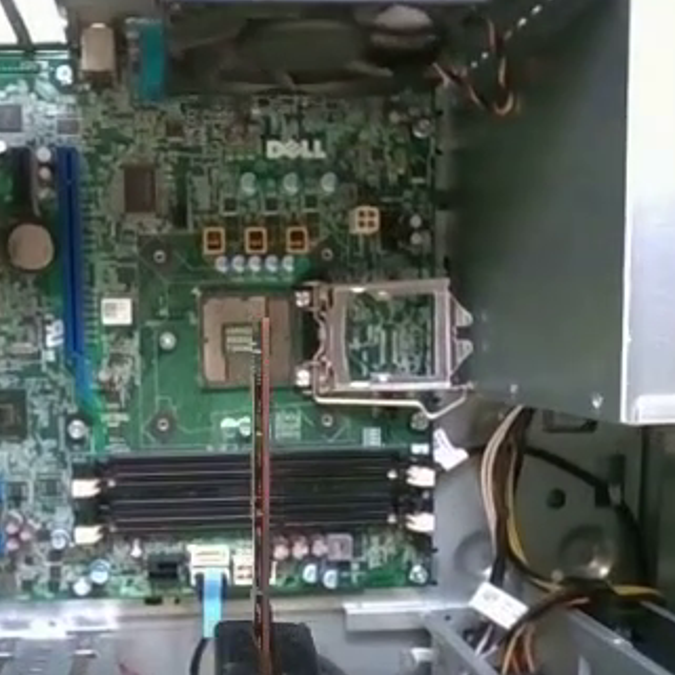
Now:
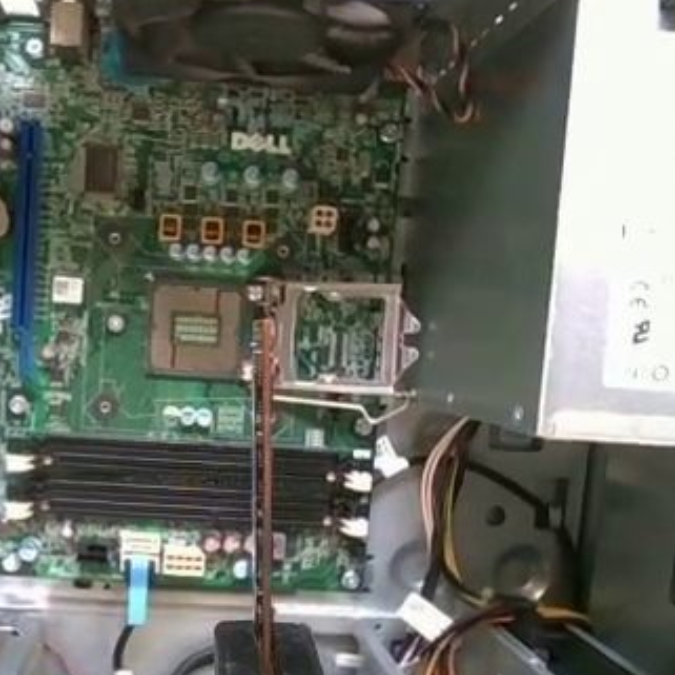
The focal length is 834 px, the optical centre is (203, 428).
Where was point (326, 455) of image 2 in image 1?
[386, 453]
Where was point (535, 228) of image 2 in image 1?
[599, 216]
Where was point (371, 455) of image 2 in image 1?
[429, 449]
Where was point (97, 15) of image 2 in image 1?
[127, 38]
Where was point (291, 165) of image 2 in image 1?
[328, 168]
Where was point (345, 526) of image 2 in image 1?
[411, 522]
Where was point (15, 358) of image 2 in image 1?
[70, 384]
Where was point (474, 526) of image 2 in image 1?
[535, 511]
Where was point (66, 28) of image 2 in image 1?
[97, 53]
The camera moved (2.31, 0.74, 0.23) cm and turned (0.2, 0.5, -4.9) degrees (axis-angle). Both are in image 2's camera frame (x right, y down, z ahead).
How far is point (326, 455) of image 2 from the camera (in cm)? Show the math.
In image 1: (386, 453)
Lens distortion: small
Corrected for the turn = (386, 453) rotated by (-0.2, -0.5, 4.9) degrees = (375, 471)
Parallax in x = 375 - 326 = 49 px
Pixels from centre = 375 - 203 = 172 px
Depth = (focal length * move right - pixels from centre * move ahead) / parallax = (834 * 2.31 - 172 * 0.23) / 49 = (1926.54 - 39.56) / 49 = 1886.98 / 49 = 38.5 cm
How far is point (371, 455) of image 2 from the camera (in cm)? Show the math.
In image 1: (429, 449)
Lens distortion: small
Corrected for the turn = (429, 449) rotated by (-0.2, -0.5, 4.9) degrees = (419, 471)
Parallax in x = 419 - 371 = 48 px
Pixels from centre = 419 - 203 = 216 px
Depth = (focal length * move right - pixels from centre * move ahead) / parallax = (834 * 2.31 - 216 * 0.23) / 48 = (1926.54 - 49.68) / 48 = 1876.86 / 48 = 39.1 cm
